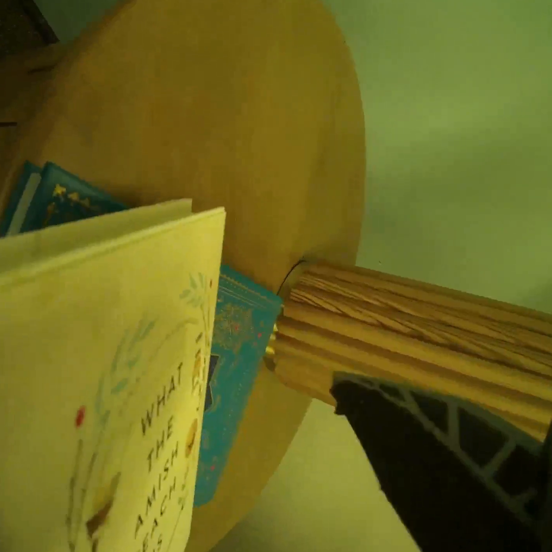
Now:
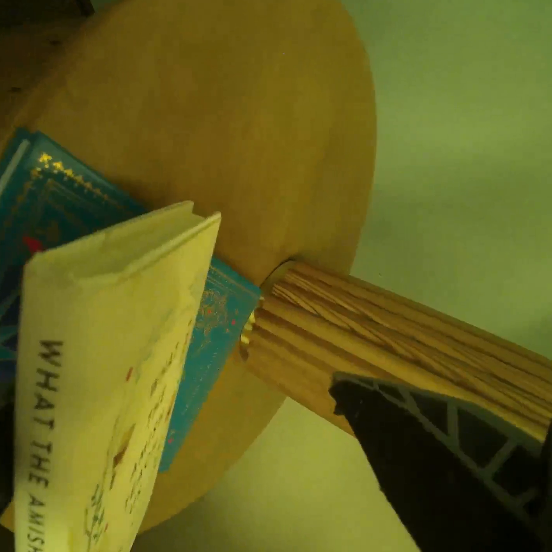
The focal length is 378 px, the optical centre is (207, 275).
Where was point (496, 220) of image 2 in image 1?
[492, 191]
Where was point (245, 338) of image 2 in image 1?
[270, 349]
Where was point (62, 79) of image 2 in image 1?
[63, 102]
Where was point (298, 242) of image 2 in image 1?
[308, 242]
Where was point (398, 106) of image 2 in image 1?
[380, 93]
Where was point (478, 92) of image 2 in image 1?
[458, 68]
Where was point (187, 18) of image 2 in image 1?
[180, 25]
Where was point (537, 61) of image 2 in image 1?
[513, 28]
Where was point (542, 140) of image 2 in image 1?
[528, 105]
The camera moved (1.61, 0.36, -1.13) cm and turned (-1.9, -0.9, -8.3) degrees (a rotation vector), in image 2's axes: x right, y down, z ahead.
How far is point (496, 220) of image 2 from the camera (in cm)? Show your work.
Same point in image 1: (492, 191)
Lens distortion: too large to triangulate
Depth: about 50.0 cm
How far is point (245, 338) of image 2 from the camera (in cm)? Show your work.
Same point in image 1: (270, 349)
Lens distortion: small
With the camera's turn undone = (270, 349) rotated by (1.9, 0.9, 8.3) degrees = (265, 345)
Parallax in x = 265 - 245 = 20 px
Pixels from centre = 265 - 207 = 58 px
Depth = (focal length * move right - pixels from centre * move ahead) / parallax = (378 * 1.61 - 58 * (-1.13)) / 20 = (608.58 - (-65.54)) / 20 = 674.12 / 20 = 33.7 cm
